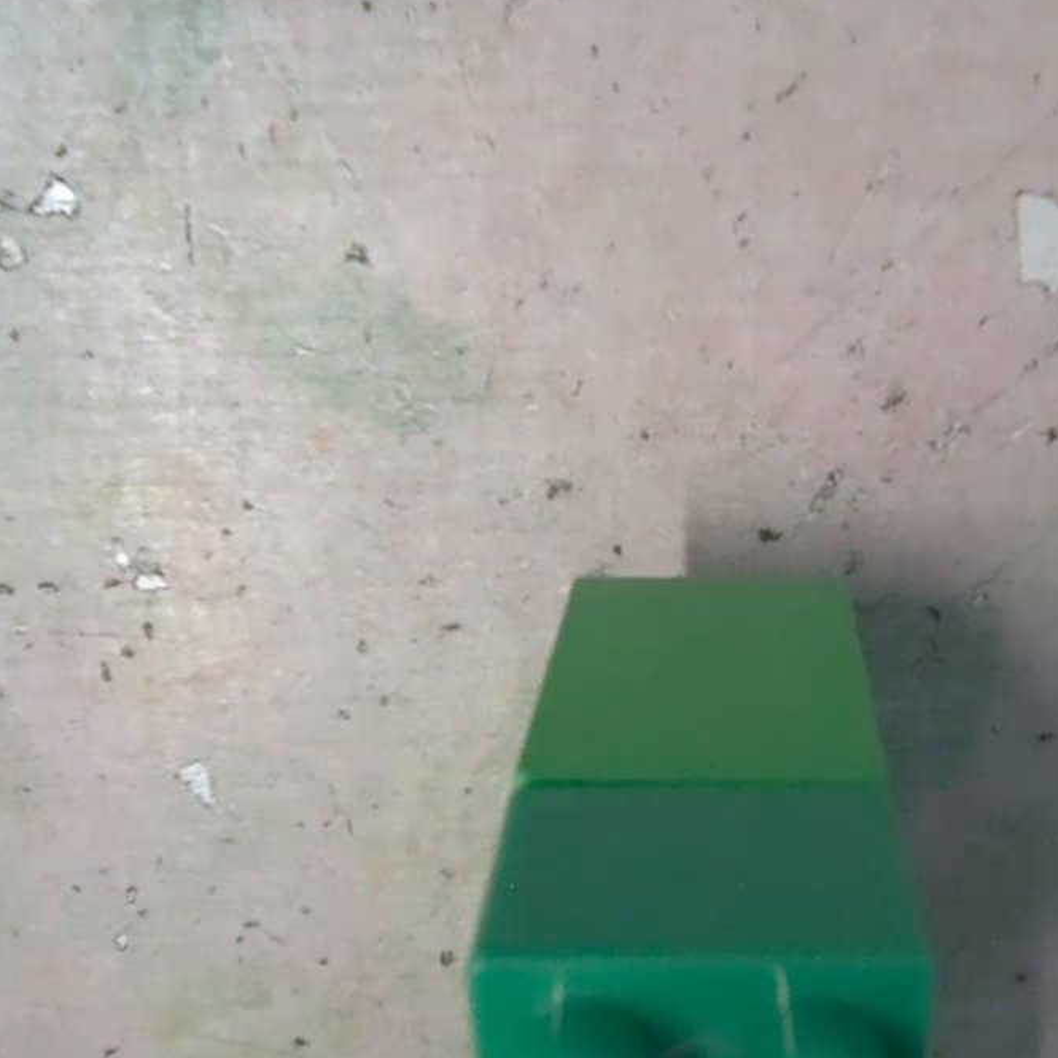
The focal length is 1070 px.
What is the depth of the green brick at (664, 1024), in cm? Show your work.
True size ~ 3.2 cm
Opposite edges: (474, 1024), (926, 1024)
Size in the image = 926 - 474 = 452 px
Depth = focal length * true size / size in the image = 1070 * 3.2 / 452 = 7.6 cm
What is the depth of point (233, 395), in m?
0.142
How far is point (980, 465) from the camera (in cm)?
14.0
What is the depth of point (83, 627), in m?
0.153
